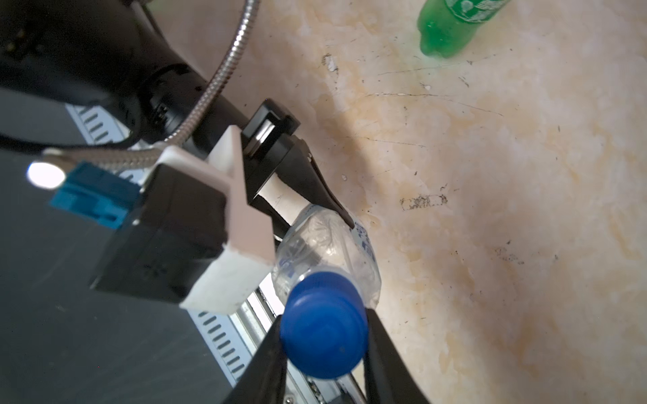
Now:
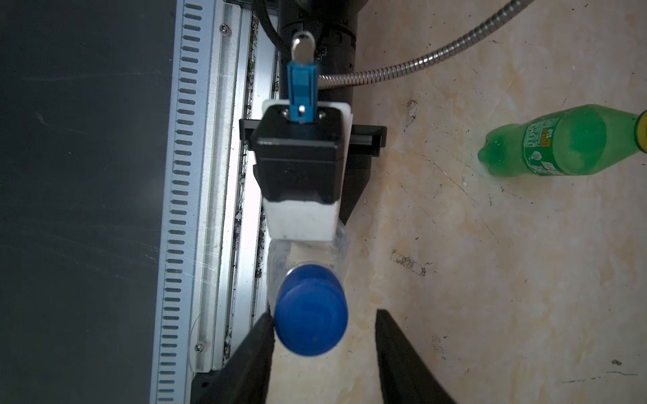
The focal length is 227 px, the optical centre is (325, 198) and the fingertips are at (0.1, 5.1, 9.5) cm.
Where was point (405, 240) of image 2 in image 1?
[406, 183]
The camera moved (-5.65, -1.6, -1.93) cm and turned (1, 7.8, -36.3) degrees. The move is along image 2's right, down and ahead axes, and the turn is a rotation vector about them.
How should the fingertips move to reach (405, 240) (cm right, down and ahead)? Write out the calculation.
In image 1: (406, 183)
Lens distortion: small
With the camera's turn undone = (406, 183) rotated by (-1, -7.8, 36.3) degrees = (367, 227)
Disparity in x = 367 - 405 = -38 px
Pixels from centre = 367 - 325 = 42 px
Depth = (focal length * move right - pixels from centre * move ahead) / disparity = (227 * (-5.65) - 42 * (-1.93)) / (-38) = (-1282.55 - (-81.06)) / (-38) = -1201.49 / (-38) = 31.6 cm
Right of the camera: about 11.1 cm
Down from the camera: about 5.4 cm
Offset = (right, down, depth) - fingertips = (11.1, 5.4, 31.6) - (0.1, 5.1, 9.5) = (11.0, 0.3, 22.1) cm
Is that point where the fingertips would close? no
